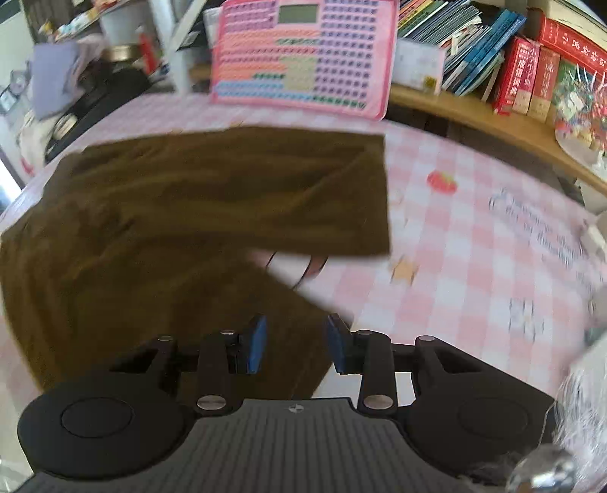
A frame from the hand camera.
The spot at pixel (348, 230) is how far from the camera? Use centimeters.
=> 24.6
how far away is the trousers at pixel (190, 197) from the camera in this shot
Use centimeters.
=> 27.2
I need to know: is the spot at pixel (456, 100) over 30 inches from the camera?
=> No
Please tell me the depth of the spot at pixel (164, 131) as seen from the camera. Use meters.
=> 0.423
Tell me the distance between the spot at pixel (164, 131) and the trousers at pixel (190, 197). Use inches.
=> 9.7
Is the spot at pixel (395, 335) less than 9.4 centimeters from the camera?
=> No
